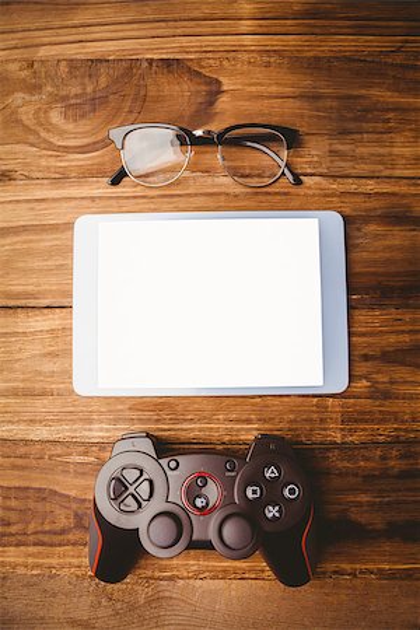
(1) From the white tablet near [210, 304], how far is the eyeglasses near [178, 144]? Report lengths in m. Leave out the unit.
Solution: 0.121
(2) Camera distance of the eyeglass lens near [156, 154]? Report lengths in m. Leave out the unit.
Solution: 0.696
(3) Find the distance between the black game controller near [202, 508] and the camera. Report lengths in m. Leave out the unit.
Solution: 0.663
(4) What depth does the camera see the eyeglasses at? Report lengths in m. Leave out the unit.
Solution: 0.697
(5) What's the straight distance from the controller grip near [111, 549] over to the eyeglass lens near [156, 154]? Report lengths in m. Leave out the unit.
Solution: 0.288
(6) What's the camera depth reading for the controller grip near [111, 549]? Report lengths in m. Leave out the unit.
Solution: 0.667
